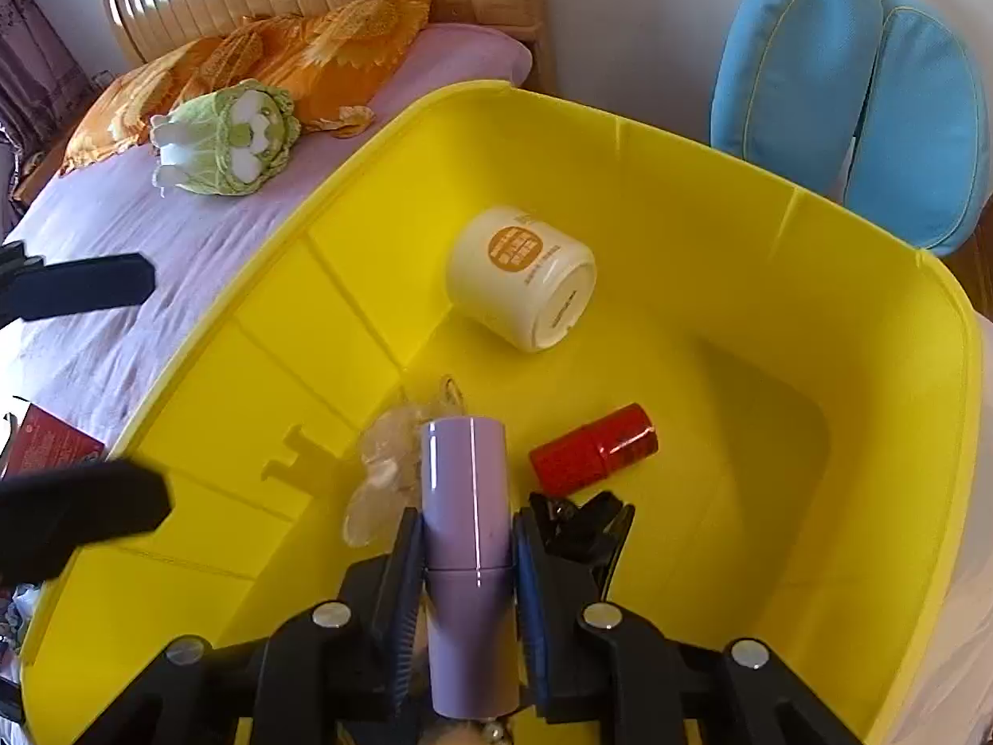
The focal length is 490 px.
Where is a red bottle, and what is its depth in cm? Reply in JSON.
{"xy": [595, 460], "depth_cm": 19.9}
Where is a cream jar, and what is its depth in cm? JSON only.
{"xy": [523, 276], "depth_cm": 20.1}
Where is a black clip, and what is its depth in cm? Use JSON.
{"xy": [587, 531], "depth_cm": 17.7}
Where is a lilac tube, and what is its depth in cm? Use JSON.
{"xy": [465, 476], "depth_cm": 11.5}
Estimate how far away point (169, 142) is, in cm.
65.8
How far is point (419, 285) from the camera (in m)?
0.234
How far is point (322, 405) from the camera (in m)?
0.219
